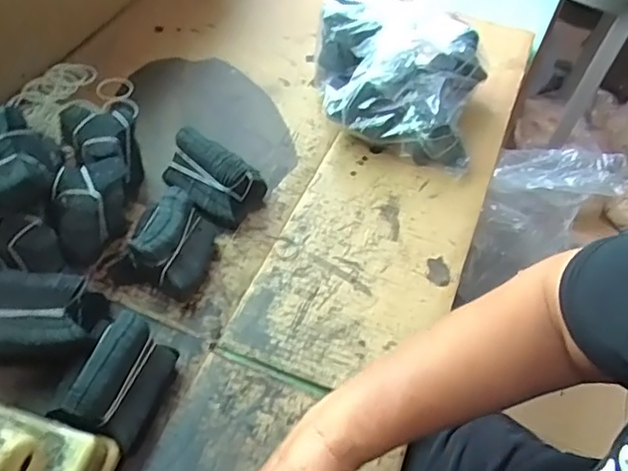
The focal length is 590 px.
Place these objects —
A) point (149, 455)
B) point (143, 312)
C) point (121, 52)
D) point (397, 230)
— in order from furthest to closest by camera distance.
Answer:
point (121, 52), point (397, 230), point (143, 312), point (149, 455)

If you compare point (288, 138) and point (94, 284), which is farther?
point (288, 138)

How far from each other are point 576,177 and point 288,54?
0.43 m

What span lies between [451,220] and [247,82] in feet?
1.09

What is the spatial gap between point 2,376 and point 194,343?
16.1 centimetres

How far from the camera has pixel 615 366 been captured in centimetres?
34.0

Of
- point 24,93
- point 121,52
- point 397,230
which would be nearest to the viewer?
point 397,230

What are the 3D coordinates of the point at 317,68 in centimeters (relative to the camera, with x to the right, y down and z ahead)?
(0.5, -22.6, 80.2)

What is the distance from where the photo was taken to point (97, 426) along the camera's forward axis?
0.47m

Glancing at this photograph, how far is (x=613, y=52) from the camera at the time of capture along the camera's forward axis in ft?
4.20

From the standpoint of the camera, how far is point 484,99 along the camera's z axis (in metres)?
0.79

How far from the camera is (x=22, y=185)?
1.580 ft

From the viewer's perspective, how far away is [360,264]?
0.62 m

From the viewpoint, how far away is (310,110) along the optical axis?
2.528 ft

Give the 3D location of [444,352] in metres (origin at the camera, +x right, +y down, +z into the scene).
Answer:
(0.089, 0.079, 0.396)

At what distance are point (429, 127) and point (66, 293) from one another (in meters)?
0.42

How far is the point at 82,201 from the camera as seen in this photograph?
0.55 metres

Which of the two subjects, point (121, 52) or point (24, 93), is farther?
point (121, 52)

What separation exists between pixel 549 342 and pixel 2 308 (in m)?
0.42

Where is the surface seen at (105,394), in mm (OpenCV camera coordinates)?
(-161, 122, 460)

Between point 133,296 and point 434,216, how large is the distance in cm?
33.0

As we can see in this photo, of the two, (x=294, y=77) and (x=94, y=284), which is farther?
(x=294, y=77)

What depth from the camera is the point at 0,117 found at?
0.49 m
